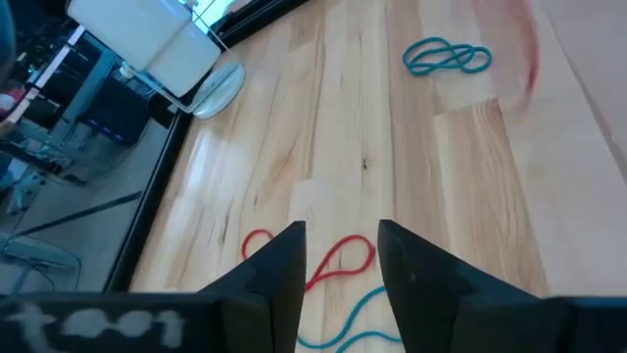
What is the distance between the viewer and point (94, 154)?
309.7cm

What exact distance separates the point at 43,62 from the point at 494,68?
3863mm

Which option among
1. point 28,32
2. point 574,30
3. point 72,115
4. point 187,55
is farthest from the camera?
point 28,32

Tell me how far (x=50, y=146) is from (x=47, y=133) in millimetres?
157

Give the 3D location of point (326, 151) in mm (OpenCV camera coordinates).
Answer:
(10, -26, 293)

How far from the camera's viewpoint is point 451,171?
0.706ft

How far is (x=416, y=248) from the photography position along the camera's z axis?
0.08 meters

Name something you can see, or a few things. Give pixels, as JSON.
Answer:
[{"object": "red band", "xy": [337, 260]}]

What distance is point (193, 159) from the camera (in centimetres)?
43.3

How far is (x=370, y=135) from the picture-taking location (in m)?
0.27

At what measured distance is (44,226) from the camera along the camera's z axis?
330.3cm

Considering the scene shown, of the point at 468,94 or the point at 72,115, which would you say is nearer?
the point at 468,94

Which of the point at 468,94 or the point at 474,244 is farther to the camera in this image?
the point at 468,94

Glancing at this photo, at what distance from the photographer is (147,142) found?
2.90m

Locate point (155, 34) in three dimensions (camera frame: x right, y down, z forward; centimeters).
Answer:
(-19.1, -17.2, 37.5)

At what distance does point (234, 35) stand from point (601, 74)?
50.3 cm

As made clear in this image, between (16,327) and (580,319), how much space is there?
0.212ft

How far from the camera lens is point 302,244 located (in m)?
0.09
